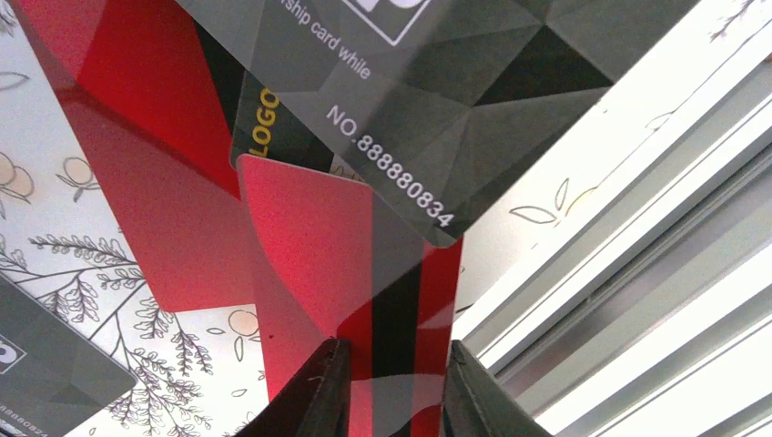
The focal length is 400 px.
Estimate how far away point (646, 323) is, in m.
0.100
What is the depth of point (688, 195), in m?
0.102
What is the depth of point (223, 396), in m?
0.121
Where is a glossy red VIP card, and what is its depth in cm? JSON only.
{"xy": [358, 282], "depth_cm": 8.8}
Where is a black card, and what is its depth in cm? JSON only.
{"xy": [63, 380], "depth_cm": 12.1}
